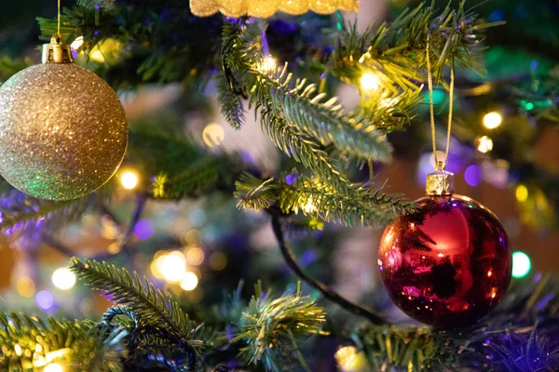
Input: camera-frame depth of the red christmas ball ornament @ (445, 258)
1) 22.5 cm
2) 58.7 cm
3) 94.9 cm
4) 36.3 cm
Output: 4) 36.3 cm
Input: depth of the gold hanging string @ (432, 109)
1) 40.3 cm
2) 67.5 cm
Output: 1) 40.3 cm
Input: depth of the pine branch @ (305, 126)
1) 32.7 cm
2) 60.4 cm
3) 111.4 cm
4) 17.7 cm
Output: 1) 32.7 cm
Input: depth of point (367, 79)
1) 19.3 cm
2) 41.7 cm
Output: 2) 41.7 cm
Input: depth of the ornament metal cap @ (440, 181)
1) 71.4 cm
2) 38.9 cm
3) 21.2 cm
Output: 2) 38.9 cm
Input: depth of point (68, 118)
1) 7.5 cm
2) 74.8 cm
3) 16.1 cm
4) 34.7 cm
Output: 4) 34.7 cm
